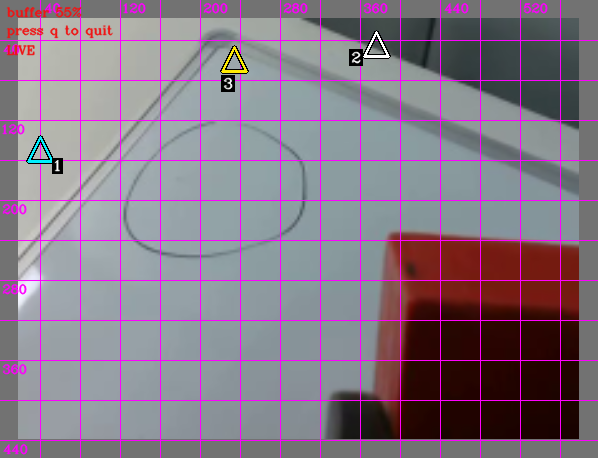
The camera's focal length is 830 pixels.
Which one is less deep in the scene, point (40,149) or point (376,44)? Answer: point (40,149)
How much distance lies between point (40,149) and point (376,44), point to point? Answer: 336 mm
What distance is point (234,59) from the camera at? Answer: 689 mm
